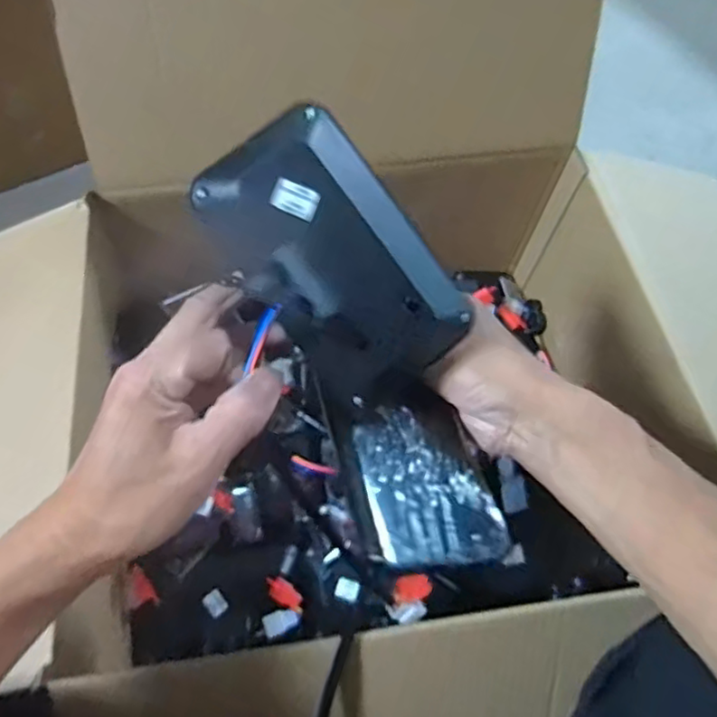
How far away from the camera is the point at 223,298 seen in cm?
34.0

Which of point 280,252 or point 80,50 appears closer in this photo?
point 280,252

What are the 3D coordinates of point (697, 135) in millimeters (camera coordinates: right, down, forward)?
(650, -433, 1207)

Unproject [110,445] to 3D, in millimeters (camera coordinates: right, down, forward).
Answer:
(-112, 37, 294)

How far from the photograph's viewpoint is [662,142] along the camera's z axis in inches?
45.72

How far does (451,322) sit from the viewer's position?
357 millimetres

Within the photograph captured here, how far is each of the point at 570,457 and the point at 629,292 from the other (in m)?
0.322

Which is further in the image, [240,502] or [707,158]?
[707,158]

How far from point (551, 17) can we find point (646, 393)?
0.371m

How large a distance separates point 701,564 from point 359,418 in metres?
0.182

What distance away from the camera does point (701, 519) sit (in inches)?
13.77

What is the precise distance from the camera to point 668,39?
1434mm

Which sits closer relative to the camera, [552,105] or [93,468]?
[93,468]

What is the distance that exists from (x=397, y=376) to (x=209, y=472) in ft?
0.375

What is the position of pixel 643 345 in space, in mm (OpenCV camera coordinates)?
(270, -17, 629)

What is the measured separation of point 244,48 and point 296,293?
0.354 metres

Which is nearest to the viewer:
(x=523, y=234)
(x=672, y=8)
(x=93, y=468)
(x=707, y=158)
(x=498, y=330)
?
(x=93, y=468)

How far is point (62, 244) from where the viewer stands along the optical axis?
0.599 metres

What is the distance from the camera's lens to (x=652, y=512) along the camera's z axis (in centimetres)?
35.4

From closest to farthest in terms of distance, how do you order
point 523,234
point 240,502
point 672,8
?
point 240,502 < point 523,234 < point 672,8

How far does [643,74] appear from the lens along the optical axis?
1.387m

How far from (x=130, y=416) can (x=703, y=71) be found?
1536 mm

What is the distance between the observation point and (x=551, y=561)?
66.5 cm
